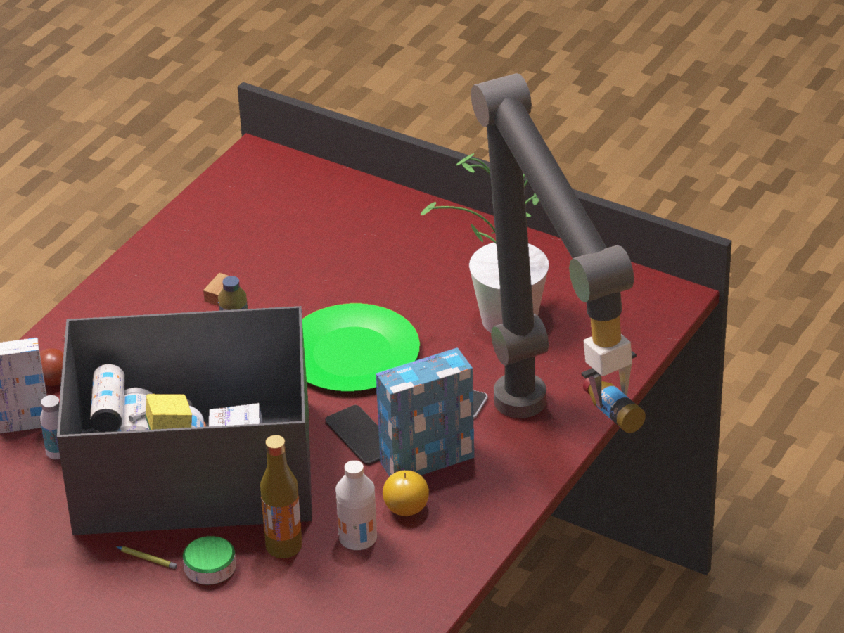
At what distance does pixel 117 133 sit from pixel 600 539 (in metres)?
1.874

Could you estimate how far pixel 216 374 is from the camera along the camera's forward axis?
4.418 m

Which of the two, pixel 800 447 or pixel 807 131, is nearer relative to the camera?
pixel 800 447

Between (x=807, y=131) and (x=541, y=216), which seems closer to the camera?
(x=541, y=216)

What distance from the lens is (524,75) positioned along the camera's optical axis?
21.539ft

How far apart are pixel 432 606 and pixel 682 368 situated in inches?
38.48

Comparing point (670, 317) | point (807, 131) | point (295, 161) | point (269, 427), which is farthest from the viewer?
point (807, 131)

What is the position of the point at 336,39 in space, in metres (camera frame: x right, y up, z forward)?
(-0.226, 0.732, 6.719)

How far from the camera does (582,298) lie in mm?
3911

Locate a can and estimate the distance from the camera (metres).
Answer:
(107, 399), 4.276 metres

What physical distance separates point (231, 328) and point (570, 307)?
0.676 m

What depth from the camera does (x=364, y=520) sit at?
4.150 meters

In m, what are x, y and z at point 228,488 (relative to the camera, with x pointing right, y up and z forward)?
(-0.318, -0.283, 4.187)

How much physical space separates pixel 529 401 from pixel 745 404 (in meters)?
1.252

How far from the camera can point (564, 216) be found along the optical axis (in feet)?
12.965

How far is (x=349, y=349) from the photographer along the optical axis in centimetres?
458.0

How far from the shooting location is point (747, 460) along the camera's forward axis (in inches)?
213.07

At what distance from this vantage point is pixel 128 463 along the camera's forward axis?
13.580 feet
